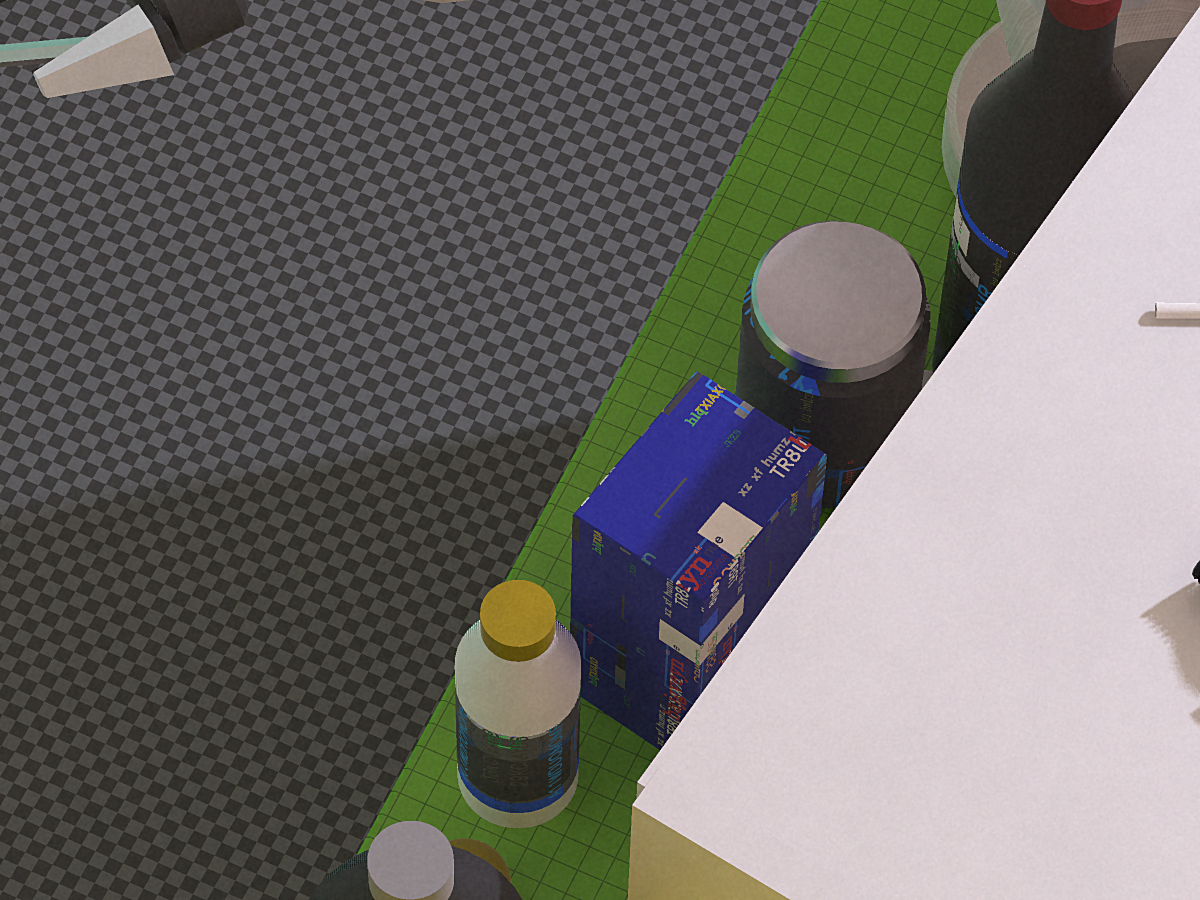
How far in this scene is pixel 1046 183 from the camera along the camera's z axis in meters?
1.93

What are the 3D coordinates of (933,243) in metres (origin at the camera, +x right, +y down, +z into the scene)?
(0.150, -0.093, 2.152)

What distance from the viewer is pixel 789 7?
3067 mm

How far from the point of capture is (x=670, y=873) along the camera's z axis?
171.0 centimetres

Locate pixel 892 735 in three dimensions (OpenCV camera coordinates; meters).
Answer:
(0.104, 0.101, 1.698)

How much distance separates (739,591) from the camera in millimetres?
1922

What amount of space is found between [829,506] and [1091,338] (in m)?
0.31

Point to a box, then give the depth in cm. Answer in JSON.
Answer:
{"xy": [686, 552], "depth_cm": 189.5}

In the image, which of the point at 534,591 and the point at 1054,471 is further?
the point at 534,591

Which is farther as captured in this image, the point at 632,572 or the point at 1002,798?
the point at 632,572

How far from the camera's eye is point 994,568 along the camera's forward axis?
5.682 feet

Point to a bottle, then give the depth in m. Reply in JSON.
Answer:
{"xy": [517, 708], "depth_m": 1.913}

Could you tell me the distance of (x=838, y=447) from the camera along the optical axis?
2.03 m

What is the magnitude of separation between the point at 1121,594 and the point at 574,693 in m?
0.29

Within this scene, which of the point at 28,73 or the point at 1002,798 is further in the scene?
the point at 28,73

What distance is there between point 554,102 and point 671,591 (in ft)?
3.82

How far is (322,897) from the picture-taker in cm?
171.8

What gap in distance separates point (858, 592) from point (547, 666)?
21.7 cm

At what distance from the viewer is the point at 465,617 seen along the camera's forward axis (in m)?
2.85
